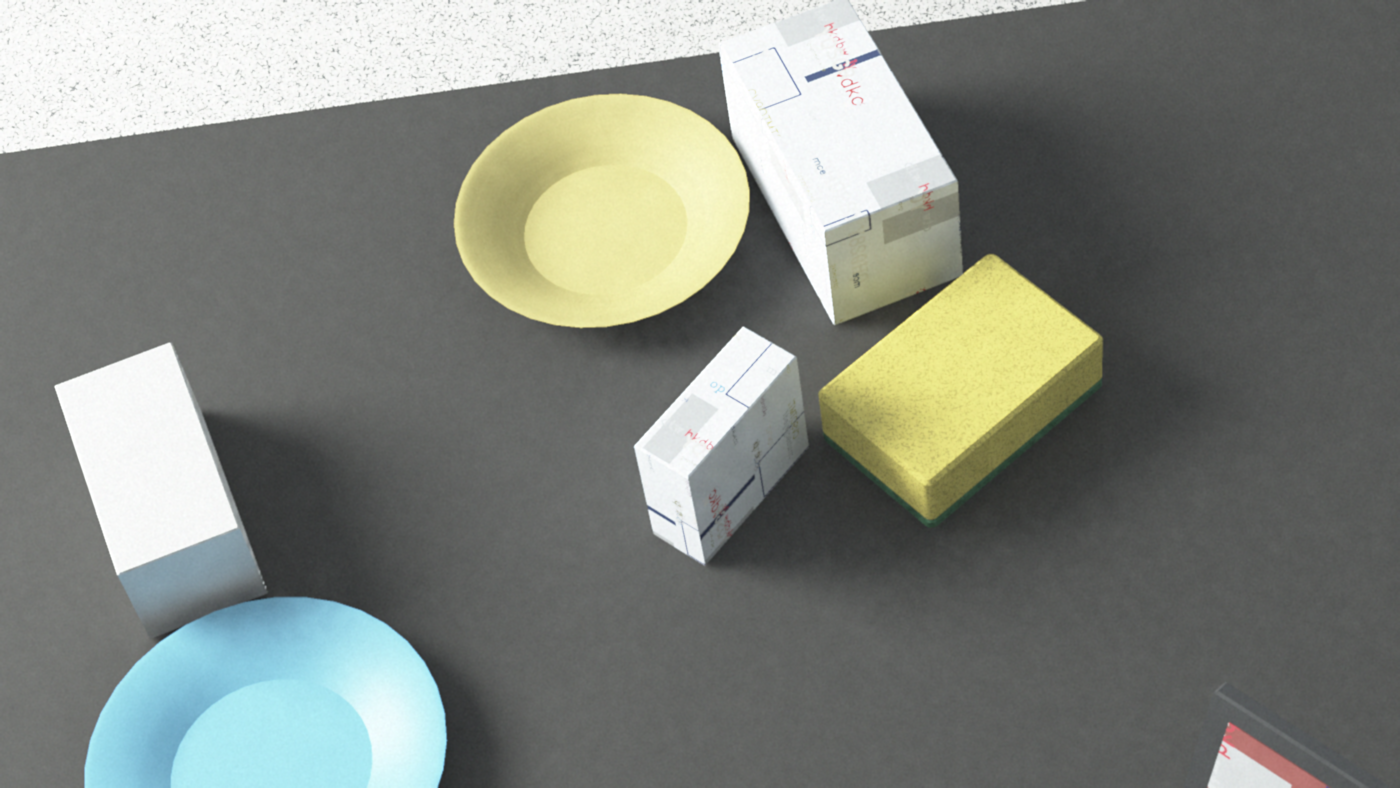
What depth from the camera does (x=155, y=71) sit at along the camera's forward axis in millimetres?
2600

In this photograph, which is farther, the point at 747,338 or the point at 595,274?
the point at 595,274

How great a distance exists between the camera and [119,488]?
1344mm

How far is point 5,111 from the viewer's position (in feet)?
8.503

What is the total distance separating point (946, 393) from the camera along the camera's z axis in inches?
53.09

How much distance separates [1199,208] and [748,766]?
0.369m

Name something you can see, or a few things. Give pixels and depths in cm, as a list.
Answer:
- plate (601, 210): 147.6 cm

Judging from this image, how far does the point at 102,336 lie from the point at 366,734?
27.8 cm

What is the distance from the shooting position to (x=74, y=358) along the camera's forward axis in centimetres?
146.3

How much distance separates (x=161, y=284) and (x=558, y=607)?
289 millimetres

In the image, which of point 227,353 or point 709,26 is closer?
point 227,353

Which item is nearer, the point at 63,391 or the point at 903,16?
the point at 63,391

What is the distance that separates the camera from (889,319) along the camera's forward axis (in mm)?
1423

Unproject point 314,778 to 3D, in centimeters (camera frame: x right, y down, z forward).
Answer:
(-17.0, 17.0, 130.7)

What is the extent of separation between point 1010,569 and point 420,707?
0.272m

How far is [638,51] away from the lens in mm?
2553

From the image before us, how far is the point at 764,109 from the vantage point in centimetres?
141.1

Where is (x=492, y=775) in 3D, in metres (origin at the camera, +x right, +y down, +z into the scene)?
(-0.091, 0.168, 1.303)
